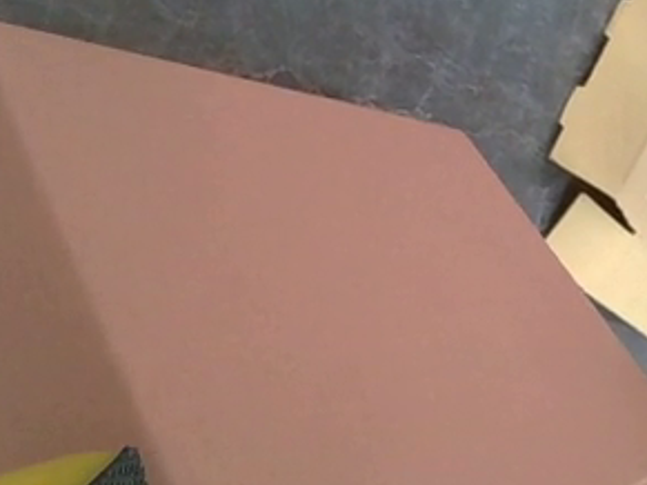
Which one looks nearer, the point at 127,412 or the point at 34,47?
the point at 127,412

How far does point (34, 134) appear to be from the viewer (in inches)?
5.03

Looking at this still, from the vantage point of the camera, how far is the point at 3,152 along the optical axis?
0.127 m

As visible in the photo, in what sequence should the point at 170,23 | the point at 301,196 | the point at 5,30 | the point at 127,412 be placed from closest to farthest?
the point at 127,412 → the point at 5,30 → the point at 301,196 → the point at 170,23

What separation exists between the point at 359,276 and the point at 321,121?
0.155ft

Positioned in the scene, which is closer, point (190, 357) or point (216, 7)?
point (190, 357)

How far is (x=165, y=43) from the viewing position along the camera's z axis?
0.210 m

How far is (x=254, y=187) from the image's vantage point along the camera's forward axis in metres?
0.155

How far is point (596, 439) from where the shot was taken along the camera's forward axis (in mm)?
168

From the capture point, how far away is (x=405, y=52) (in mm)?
276

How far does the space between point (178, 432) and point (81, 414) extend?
1.3 cm

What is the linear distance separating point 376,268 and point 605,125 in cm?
24.2

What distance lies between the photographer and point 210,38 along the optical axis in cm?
21.9

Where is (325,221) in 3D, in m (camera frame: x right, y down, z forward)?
(0.001, -0.004, 0.163)

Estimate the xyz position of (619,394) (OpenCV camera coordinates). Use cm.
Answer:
(6.5, 3.3, 18.8)

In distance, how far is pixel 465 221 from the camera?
8.07 inches

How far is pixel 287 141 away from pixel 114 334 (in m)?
0.072

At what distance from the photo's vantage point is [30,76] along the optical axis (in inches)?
5.31

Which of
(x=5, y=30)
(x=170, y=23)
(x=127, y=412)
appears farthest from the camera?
(x=170, y=23)

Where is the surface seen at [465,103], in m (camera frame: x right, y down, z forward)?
(0.052, -0.050, 0.311)

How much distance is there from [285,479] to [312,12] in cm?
15.7

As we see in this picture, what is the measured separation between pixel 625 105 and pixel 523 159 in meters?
0.058

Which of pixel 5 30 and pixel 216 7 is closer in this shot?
pixel 5 30
